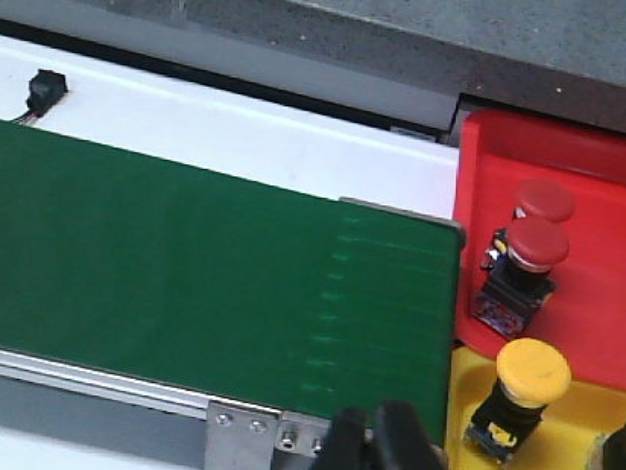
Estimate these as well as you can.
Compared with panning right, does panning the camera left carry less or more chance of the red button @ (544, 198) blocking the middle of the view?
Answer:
less
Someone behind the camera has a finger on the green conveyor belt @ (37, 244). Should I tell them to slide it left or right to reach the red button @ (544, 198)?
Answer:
right
